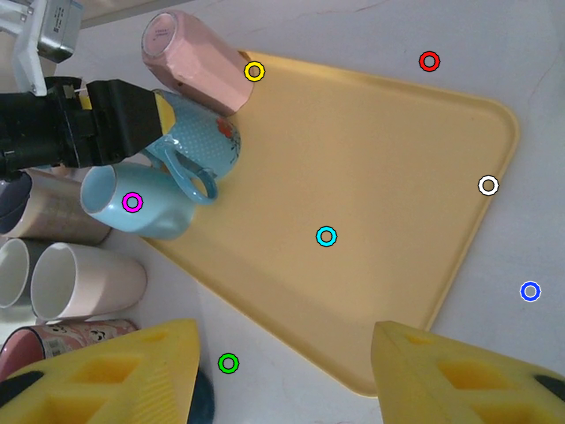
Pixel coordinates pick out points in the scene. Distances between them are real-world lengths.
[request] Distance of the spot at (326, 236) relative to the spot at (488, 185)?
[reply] Around 14.5 cm, point to point.
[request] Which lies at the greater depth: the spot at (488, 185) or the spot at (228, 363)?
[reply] The spot at (228, 363), it's more distant.
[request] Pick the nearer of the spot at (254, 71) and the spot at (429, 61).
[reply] The spot at (429, 61) is closer.
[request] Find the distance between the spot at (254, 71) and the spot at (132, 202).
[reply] About 21.2 cm, straight-line.
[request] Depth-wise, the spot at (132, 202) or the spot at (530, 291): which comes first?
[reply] That would be the spot at (530, 291).
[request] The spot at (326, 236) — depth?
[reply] It's roughly 33.7 cm from the lens.
